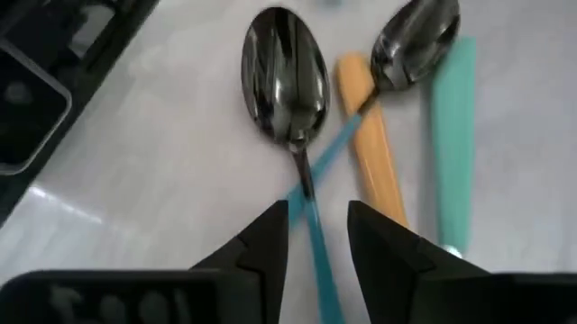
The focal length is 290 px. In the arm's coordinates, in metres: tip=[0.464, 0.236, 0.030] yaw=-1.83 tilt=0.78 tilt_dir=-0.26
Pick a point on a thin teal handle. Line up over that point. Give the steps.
Thin teal handle: pixel (321, 243)
Going straight down, the gripper lands at: (316, 224)
Offset right in the picture ~ 0.002 m
Offset up in the picture ~ -0.008 m
Picture right, in the arm's axes = (cos(yaw), sin(yaw)) = (cos(-1.83), sin(-1.83)) = (-0.256, -0.967)
Picture up, in the arm's axes = (-sin(yaw), cos(yaw)) = (0.967, -0.256)
Move = offset right * picture right + offset up * picture up = 0.002 * (-0.256, -0.967) + (-0.008) * (0.967, -0.256) = (-0.008, 0.000) m
New position = tip + move = (0.464, 0.236) + (-0.008, 0.000) = (0.456, 0.236) m
Length of the move = sqrt((-0.008)**2 + 0.000**2) = 0.008 m
Lined up before moving (within 0.02 m)? 0.008 < 0.02, so yes
